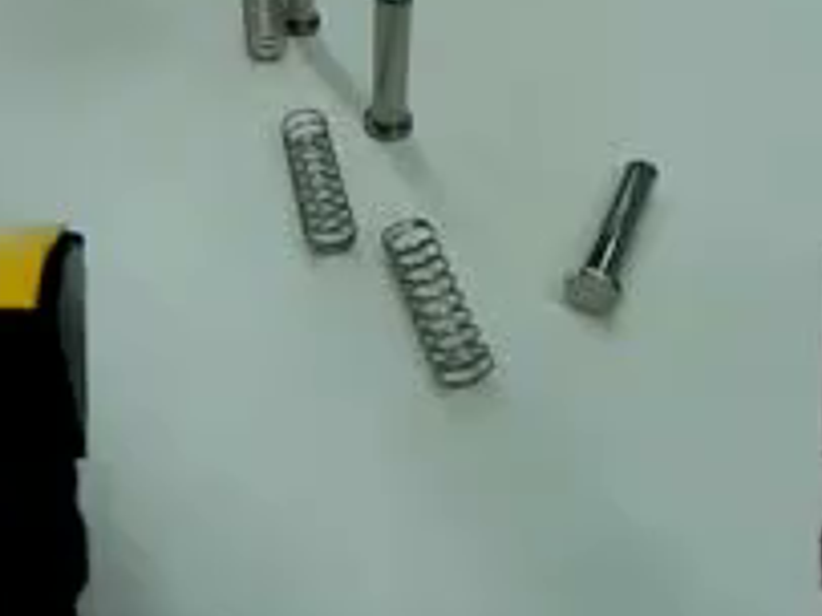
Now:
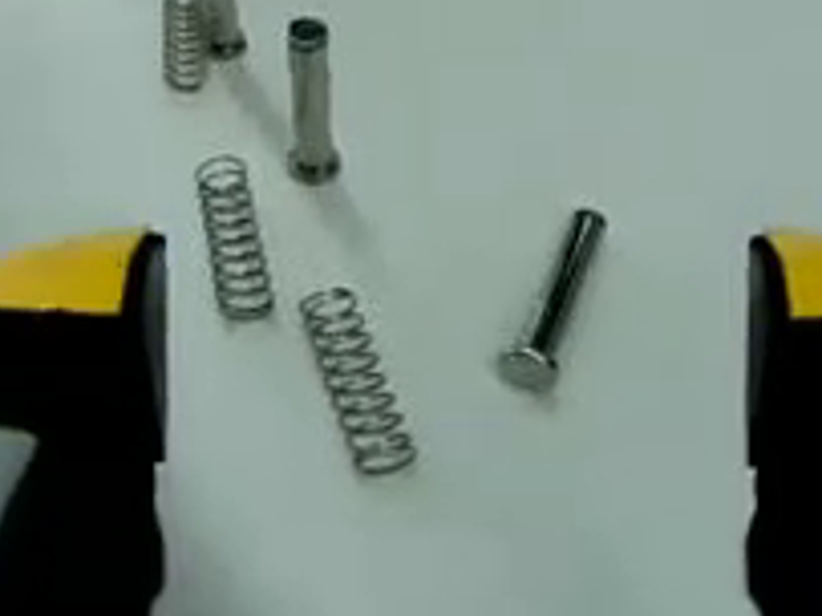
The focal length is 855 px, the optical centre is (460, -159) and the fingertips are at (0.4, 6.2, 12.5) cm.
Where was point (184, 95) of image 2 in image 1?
[264, 64]
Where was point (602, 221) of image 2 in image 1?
[654, 171]
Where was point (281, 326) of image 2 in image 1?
[363, 257]
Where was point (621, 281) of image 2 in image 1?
[672, 226]
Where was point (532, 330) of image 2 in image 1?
[592, 261]
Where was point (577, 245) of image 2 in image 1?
[630, 190]
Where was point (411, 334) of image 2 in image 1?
[479, 267]
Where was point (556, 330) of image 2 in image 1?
[615, 263]
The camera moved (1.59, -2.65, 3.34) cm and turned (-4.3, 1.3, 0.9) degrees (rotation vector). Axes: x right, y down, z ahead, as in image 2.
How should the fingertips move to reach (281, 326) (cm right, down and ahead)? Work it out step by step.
Match in image 1: (363, 257)
Lens distortion: too large to triangulate
Depth ~ 20.1 cm
Right of the camera ~ -4.8 cm
Down from the camera ~ 13.1 cm
Offset = (right, down, depth) - fingertips = (-4.8, 13.1, 20.1) - (0.4, 6.2, 12.5) = (-5.2, 6.9, 7.6) cm
Would closing now pinch that exact spot? no
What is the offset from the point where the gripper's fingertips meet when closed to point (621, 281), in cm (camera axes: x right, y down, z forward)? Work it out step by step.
Match in image 1: (672, 226)
Lens distortion: too large to triangulate
Depth ~ 22.2 cm
Right of the camera ~ 4.7 cm
Down from the camera ~ 12.8 cm
Offset = (right, down, depth) - fingertips = (4.7, 12.8, 22.2) - (0.4, 6.2, 12.5) = (4.3, 6.6, 9.7) cm
Would closing now pinch that exact spot? no
